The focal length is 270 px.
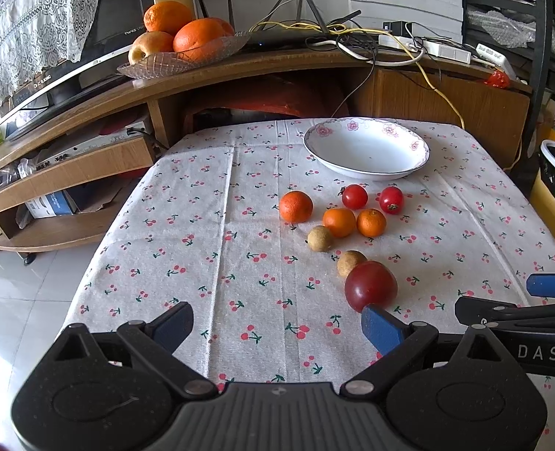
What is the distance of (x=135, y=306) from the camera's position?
0.724ft

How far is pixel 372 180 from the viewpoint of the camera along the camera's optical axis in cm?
34.5

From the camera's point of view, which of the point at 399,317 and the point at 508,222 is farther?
the point at 508,222

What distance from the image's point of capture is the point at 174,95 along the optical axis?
460 millimetres

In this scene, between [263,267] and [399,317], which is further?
[263,267]

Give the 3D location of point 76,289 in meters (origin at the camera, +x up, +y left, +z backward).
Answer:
(-0.161, 0.538, -0.572)

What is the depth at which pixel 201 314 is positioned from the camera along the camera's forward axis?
0.704 feet

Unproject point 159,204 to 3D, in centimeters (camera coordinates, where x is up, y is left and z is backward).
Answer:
(2.8, 15.3, -33.5)

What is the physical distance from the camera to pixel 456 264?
9.14 inches

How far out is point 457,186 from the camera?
1.053 ft

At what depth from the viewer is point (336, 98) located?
59.5 centimetres

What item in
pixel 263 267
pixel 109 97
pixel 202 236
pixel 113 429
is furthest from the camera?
pixel 109 97

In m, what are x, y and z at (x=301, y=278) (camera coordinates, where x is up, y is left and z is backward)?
(-0.047, -0.021, -0.239)

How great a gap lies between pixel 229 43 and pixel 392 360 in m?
0.439

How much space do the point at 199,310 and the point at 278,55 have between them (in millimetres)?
405

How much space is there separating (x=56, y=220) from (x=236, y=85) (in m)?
0.622

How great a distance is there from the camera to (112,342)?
0.240ft

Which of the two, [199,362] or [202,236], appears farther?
[202,236]

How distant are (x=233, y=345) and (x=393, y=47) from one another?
2.255ft

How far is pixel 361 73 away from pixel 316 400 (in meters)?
0.618

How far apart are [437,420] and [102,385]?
0.079m

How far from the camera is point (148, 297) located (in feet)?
0.749

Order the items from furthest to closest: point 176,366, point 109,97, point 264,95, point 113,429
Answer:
point 264,95
point 109,97
point 176,366
point 113,429
